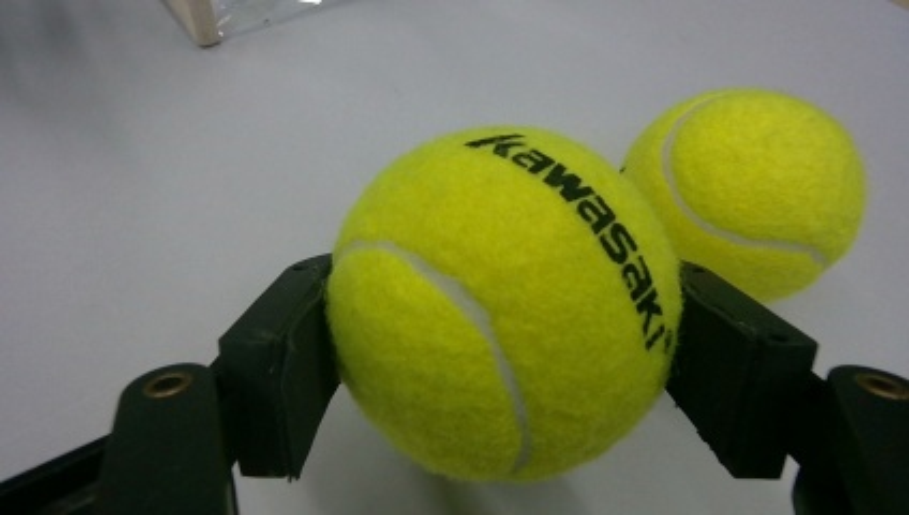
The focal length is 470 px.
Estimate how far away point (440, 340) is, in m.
0.068
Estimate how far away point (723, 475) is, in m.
0.135
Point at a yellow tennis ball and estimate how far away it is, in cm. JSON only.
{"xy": [507, 295], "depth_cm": 6.5}
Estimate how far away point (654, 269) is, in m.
0.073
